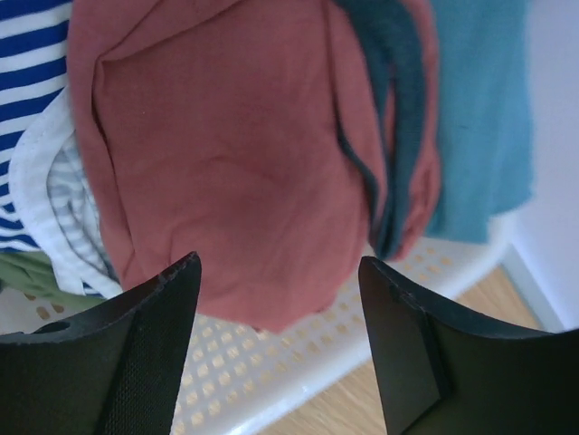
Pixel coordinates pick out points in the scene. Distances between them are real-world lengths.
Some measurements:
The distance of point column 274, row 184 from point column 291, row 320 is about 3.3 inches.
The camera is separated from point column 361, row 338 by 8.1 inches.
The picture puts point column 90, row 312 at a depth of 3.4 inches.
